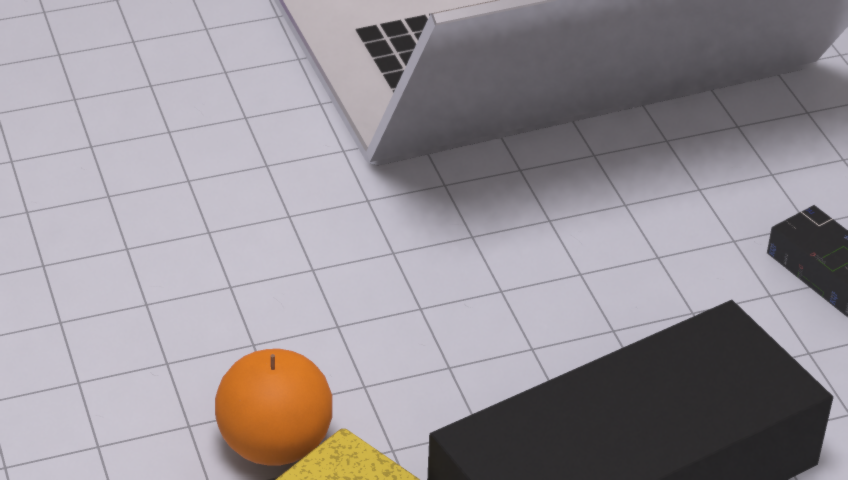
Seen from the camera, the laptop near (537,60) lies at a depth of 1.31m.
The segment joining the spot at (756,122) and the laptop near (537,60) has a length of 0.22m.
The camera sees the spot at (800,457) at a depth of 1.19m.
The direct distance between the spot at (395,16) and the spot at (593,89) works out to 0.19m.
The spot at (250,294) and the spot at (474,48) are 0.21m apart.
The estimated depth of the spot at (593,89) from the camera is 1.39m.
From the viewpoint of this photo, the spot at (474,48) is 1.25m away.
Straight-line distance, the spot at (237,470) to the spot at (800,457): 0.32m.
